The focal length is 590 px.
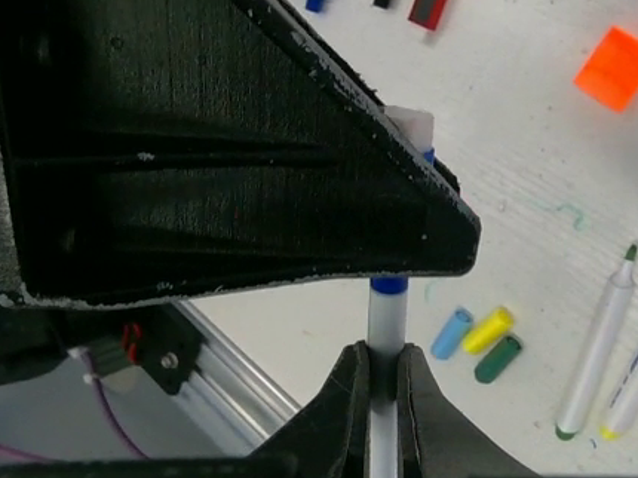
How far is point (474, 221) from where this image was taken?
0.112m

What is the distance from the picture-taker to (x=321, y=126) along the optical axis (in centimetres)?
10.1

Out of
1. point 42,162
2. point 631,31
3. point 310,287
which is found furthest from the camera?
point 310,287

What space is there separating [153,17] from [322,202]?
0.040 meters

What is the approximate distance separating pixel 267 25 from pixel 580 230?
0.238 meters

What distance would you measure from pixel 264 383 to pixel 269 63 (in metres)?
0.374

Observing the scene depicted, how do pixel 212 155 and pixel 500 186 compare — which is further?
pixel 500 186

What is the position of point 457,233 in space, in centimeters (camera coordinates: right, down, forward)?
(2.7, -0.1, 11.2)

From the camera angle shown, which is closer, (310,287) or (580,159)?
(580,159)

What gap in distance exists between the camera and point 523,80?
28.7 cm

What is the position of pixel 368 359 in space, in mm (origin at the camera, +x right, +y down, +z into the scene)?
(11, 28, 133)

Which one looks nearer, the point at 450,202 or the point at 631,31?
the point at 450,202

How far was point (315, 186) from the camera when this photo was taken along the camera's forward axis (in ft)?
0.345

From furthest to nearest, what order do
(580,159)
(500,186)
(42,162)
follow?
(500,186) > (580,159) > (42,162)

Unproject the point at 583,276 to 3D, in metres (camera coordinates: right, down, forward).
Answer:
(0.135, 0.019, 0.284)

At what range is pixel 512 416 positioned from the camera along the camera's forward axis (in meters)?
0.322

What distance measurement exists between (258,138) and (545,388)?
265mm

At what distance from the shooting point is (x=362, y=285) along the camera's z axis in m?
0.373

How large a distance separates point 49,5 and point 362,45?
0.271 metres

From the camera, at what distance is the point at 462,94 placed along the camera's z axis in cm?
30.9

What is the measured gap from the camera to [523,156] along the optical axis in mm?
293

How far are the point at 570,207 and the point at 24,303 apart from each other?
255 mm

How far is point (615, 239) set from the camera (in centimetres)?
27.1
